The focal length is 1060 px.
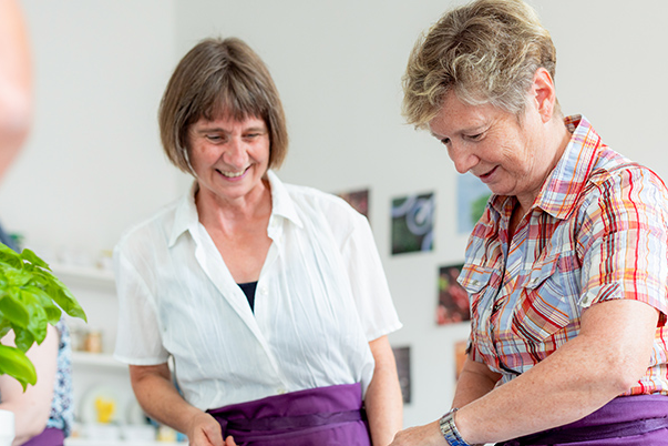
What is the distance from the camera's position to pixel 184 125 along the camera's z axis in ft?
7.48

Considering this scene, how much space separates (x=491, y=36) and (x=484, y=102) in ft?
0.35

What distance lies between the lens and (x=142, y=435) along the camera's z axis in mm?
4608

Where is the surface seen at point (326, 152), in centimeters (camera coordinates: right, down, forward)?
(-3, -31, 463)

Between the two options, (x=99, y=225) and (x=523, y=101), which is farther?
(x=99, y=225)

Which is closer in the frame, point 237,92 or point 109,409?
point 237,92

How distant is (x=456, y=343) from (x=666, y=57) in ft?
4.23

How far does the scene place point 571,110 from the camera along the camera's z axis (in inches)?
150

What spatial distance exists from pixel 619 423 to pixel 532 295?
0.24m

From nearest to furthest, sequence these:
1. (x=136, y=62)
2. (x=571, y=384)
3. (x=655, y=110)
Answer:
(x=571, y=384), (x=655, y=110), (x=136, y=62)

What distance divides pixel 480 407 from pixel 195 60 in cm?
111

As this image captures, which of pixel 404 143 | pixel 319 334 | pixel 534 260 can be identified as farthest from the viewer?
pixel 404 143

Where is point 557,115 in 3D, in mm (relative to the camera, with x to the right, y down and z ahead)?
(374, -179, 1770)

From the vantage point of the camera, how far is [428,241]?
4186 mm

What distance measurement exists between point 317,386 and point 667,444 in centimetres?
84

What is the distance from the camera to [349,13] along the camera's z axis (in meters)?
4.66

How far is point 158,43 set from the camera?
536 centimetres

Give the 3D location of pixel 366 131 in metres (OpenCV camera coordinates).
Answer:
(0.14, -0.39, 4.48)

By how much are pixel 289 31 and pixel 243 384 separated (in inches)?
116

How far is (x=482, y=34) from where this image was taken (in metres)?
1.72

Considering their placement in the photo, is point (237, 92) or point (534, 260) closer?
point (534, 260)

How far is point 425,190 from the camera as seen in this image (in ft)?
13.8

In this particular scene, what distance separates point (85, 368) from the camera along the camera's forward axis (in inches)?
186
